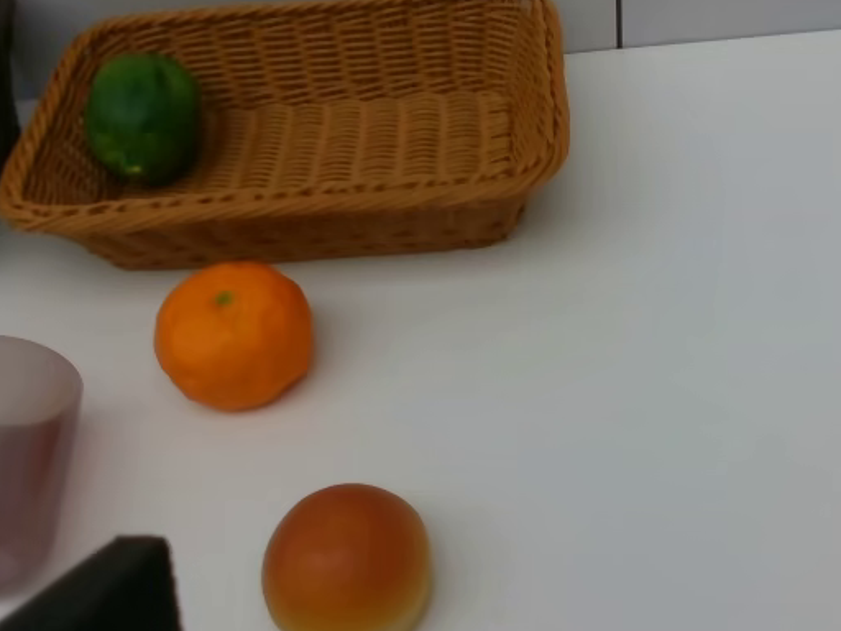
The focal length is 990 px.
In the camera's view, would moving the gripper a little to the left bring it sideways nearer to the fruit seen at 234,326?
yes
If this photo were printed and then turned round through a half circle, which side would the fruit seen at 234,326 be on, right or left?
right
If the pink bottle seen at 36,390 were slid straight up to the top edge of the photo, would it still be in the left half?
yes
